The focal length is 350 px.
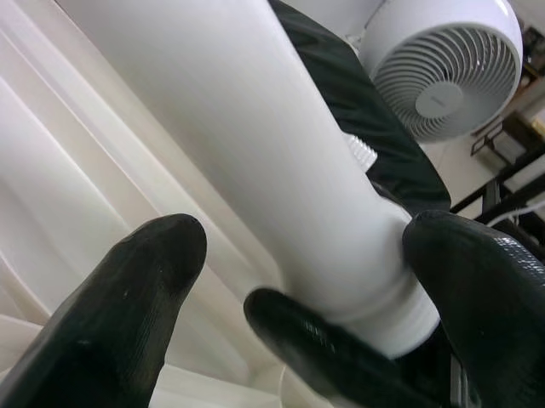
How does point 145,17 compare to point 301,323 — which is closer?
point 145,17

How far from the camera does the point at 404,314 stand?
97 mm

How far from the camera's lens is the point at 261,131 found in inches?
3.02

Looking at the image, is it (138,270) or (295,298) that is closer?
(138,270)

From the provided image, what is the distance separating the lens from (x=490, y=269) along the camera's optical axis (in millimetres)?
66

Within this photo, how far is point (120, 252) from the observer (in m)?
0.07

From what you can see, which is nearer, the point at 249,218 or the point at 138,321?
the point at 138,321

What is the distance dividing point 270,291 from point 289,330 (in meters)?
0.01

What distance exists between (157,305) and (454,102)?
2.074 ft

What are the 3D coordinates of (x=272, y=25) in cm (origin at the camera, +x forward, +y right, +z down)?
(7.6, -0.1, -3.9)

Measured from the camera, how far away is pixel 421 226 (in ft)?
0.29

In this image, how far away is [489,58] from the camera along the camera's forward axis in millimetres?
522

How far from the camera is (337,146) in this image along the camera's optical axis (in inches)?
3.45

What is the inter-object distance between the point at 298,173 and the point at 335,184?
0.036 ft

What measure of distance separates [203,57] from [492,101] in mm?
642

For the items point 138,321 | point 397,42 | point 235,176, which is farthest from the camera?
point 397,42

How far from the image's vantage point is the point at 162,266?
73 millimetres

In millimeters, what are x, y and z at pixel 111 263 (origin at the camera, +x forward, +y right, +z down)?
(68, -32, 12)

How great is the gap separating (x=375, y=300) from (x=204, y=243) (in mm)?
49

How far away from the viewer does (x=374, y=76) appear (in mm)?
571

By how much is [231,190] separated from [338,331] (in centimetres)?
5.1

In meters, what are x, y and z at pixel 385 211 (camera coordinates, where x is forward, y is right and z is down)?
(0.096, 0.030, 0.002)

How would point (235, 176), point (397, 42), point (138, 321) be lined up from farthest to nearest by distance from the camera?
point (397, 42), point (235, 176), point (138, 321)
